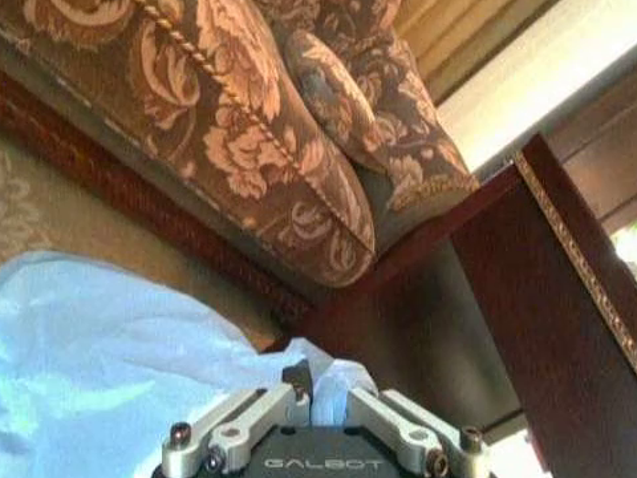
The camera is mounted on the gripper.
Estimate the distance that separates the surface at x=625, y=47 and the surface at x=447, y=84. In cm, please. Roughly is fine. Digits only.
119
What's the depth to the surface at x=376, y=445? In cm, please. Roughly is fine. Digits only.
14
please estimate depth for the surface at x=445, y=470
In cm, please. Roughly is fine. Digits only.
13
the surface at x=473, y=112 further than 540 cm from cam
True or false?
False
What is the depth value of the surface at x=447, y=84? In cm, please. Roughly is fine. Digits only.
318
